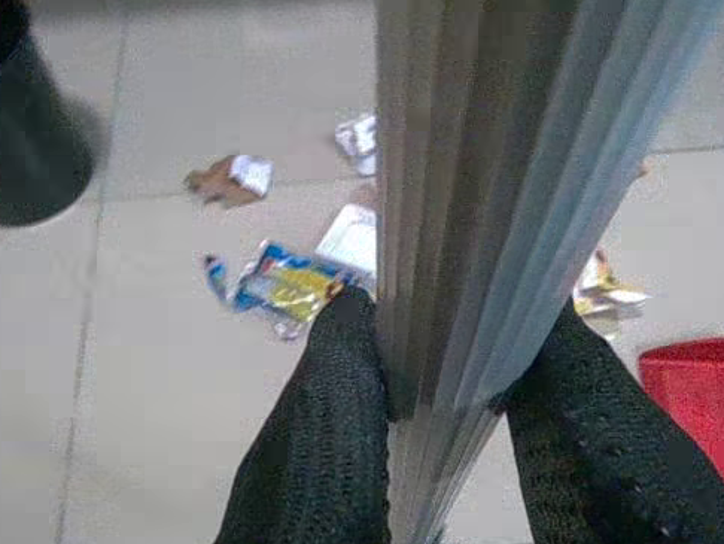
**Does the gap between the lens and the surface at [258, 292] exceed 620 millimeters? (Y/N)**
Y

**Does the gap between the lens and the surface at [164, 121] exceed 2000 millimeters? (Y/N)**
N

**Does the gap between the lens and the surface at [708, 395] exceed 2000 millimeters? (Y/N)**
N

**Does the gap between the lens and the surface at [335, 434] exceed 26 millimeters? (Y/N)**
Y

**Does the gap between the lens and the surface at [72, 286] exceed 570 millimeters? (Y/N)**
Y

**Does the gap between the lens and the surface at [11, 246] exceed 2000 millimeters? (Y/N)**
N

